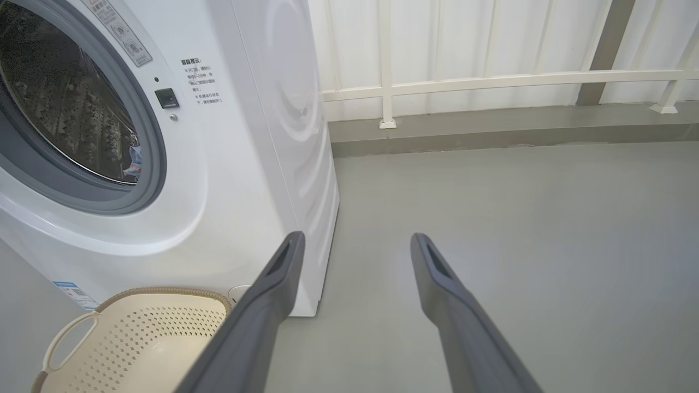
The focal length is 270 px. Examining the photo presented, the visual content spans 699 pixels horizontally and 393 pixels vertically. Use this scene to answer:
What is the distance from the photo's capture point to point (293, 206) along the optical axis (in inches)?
16.96

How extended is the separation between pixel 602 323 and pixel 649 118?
3.222 ft

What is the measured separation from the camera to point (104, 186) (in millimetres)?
456

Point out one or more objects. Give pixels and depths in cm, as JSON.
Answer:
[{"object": "white railing", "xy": [491, 82], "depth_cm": 101.4}]

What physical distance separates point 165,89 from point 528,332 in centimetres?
66.2

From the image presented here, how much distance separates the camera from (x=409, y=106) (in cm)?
117.0

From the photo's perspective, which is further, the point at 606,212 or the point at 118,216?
the point at 606,212

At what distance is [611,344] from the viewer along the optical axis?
42.1 centimetres

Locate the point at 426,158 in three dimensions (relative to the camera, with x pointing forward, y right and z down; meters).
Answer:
(1.089, 0.311, -0.153)

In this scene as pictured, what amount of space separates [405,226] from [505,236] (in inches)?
9.86

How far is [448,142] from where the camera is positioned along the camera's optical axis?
106.9cm

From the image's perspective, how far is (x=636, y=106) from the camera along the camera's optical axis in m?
1.043

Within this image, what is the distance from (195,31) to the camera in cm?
24.8

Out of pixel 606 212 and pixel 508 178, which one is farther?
pixel 508 178

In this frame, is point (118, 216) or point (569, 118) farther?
point (569, 118)

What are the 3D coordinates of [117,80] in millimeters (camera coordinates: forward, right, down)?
(294, -269, -133)

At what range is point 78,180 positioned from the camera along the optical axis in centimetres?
44.5

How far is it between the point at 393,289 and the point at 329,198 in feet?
0.883
